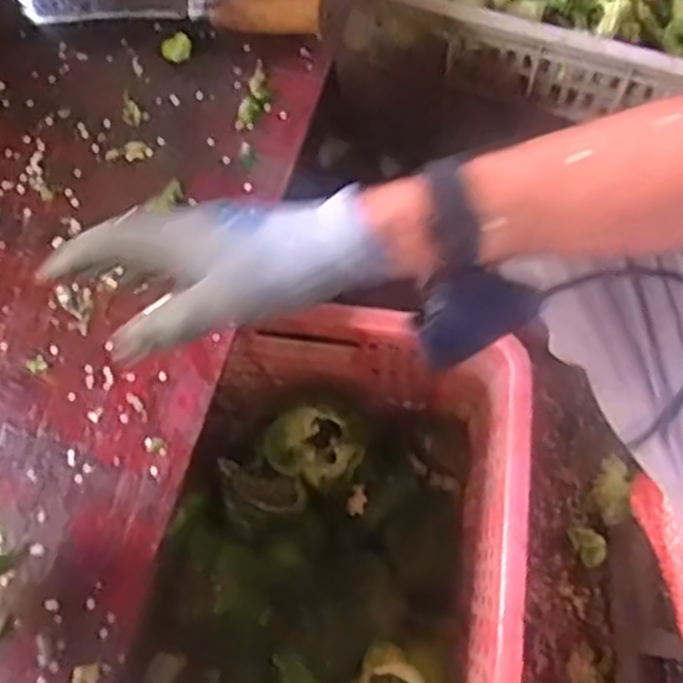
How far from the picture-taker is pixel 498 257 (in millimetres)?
419

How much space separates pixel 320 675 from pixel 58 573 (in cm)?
28.7

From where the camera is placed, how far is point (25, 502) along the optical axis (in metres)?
0.52

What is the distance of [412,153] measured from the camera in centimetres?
92.5

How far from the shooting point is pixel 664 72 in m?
0.69

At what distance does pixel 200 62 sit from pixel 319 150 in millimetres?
338

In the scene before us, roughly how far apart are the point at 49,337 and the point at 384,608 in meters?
0.38

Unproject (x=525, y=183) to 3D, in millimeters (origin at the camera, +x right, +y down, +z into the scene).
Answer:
(94, -81, 405)

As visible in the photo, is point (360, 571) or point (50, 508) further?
point (360, 571)

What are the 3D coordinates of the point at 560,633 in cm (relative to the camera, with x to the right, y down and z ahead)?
(21.5, 28.4, 81.2)

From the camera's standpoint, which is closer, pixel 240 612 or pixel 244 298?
pixel 244 298

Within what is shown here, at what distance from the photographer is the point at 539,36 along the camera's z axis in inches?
27.26

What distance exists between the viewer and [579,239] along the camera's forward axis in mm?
418

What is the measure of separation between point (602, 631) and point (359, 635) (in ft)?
0.84

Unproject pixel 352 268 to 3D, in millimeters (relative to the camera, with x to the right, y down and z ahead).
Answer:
(6, -38, 407)

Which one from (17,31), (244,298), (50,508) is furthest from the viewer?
(17,31)

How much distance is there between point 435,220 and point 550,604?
55.1 centimetres

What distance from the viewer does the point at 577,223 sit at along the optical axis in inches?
16.26

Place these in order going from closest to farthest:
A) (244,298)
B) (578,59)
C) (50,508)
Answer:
(244,298), (50,508), (578,59)

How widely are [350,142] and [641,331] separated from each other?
514mm

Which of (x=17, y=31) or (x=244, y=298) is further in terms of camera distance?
(x=17, y=31)

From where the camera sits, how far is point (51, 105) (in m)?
0.61

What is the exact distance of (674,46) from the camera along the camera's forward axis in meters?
0.76
